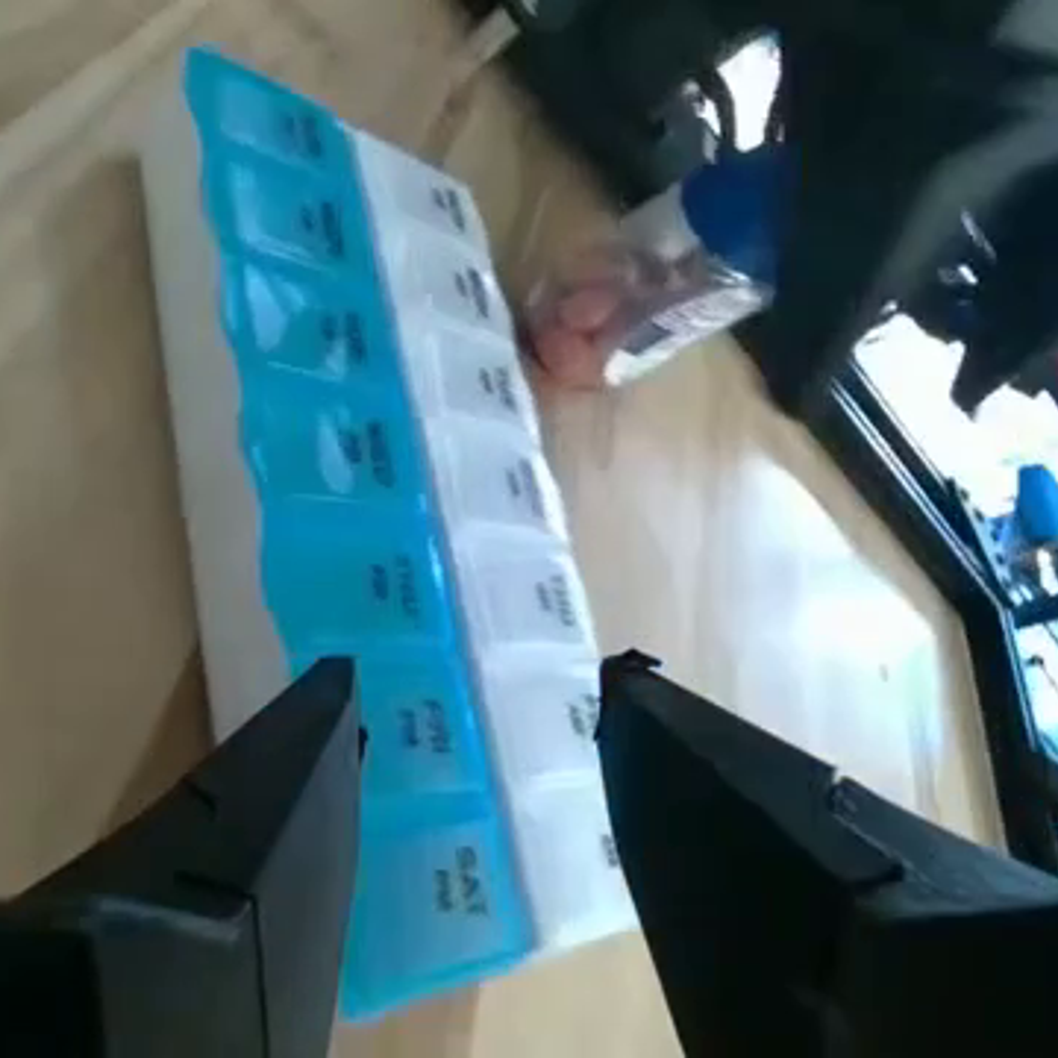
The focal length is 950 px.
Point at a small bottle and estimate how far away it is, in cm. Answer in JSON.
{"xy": [674, 277], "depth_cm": 28.0}
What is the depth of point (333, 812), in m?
0.085
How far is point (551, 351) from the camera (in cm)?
31.1
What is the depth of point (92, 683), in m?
0.161
